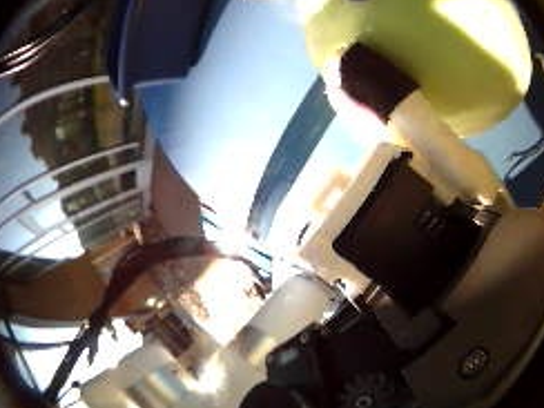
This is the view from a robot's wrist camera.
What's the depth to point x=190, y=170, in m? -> roughly 0.281 m
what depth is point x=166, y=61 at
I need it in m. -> roughly 0.131 m
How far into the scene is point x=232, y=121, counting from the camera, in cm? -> roughly 17.6 cm
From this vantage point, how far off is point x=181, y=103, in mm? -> roughly 218 mm
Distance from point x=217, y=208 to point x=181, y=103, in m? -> roughly 0.182 m
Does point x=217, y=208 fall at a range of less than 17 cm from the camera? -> no
